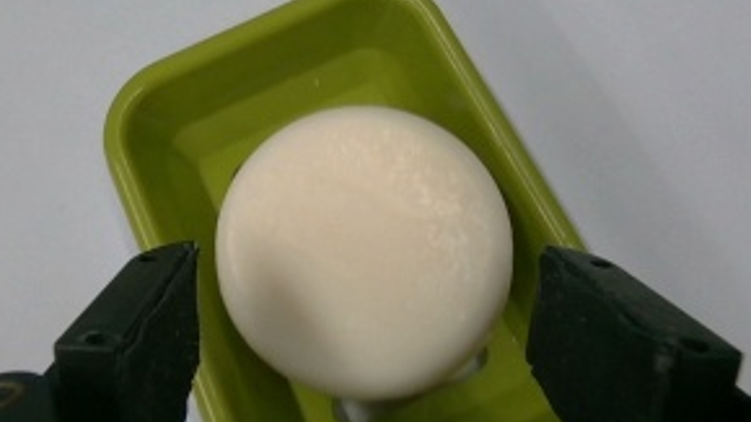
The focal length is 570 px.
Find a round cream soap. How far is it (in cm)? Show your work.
Position in the image: (363, 249)
Endpoints: (231, 320), (499, 190)
Apparent span = sqrt((499 - 231)^2 + (320 - 190)^2) = 298 px
Physical span ≈ 6.3 cm
Distance from the camera = focal length * physical span / apparent span = 570 * 6.3 / 298 = 12.1 cm
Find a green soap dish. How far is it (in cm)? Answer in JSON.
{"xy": [151, 133], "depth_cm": 15.0}
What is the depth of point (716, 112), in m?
0.164
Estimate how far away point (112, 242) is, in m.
0.173
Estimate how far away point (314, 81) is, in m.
0.162
